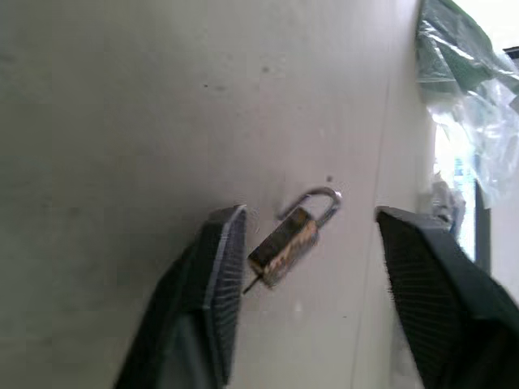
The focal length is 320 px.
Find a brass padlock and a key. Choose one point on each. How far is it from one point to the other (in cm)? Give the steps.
Brass padlock: at (284, 238), depth ≈ 10.7 cm
Key: at (250, 284), depth ≈ 11.8 cm
Difference in the image plane ≈ 2.2 cm
Depth difference = 11.8 − 10.7 = 1.1 cm
Distance = √(difference in the image plane² + depth difference²) = √(2.2² + 1.1²) = 2.5 cm
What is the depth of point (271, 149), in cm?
13.4
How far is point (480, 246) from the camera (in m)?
0.643
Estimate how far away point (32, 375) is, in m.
0.063
